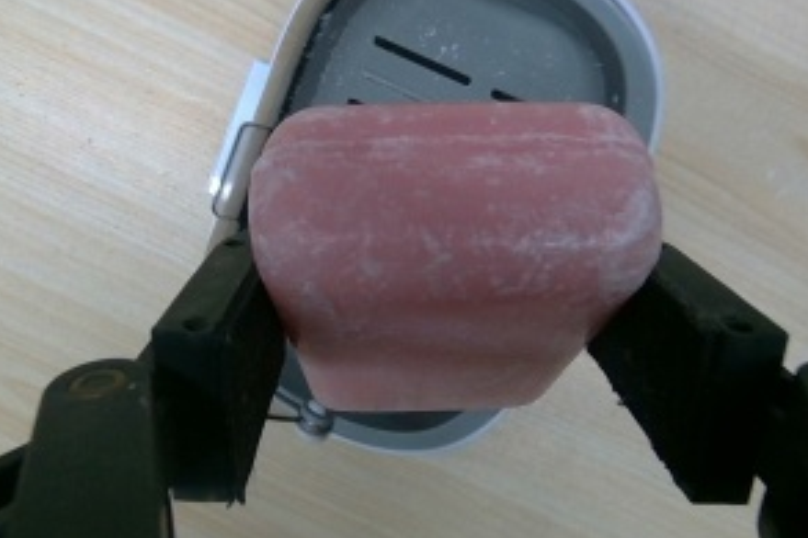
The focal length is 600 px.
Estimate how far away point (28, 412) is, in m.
0.220
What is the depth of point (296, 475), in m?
0.219
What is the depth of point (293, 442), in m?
0.216
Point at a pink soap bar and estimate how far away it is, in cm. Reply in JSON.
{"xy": [456, 219], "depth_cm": 7.4}
